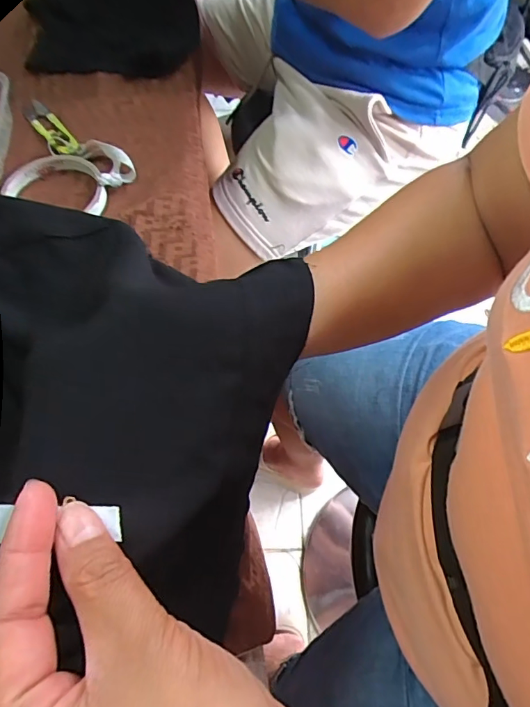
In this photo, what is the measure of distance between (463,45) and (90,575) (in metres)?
0.650

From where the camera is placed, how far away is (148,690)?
4.75 inches

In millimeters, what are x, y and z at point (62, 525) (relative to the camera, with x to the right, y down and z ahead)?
(-67, 57, 155)

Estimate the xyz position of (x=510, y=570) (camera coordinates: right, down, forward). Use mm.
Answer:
(105, 93, 200)

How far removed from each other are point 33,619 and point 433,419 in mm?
243

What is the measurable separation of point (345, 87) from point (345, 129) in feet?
0.182

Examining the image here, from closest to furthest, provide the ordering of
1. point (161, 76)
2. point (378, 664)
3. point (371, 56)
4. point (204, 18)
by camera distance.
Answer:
point (378, 664) → point (161, 76) → point (371, 56) → point (204, 18)

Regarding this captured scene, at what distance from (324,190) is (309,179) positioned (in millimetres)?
23

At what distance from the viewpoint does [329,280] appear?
0.244 m

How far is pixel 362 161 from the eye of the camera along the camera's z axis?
1.937ft

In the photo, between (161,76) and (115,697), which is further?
(161,76)

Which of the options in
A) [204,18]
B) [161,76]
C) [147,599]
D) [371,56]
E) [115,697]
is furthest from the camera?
[204,18]

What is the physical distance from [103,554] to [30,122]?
444mm

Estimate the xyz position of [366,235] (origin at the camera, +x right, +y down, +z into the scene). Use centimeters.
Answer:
(6.0, -6.9, 27.4)

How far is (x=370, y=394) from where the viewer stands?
457 mm

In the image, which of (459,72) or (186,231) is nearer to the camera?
(186,231)

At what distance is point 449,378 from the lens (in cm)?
31.5

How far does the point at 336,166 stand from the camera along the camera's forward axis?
0.587 metres

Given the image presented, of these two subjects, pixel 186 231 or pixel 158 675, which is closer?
pixel 158 675

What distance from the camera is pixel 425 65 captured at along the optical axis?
0.553 m

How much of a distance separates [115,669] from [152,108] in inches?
18.37

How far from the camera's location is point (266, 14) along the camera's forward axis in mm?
756

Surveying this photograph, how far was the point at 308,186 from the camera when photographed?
0.584 meters
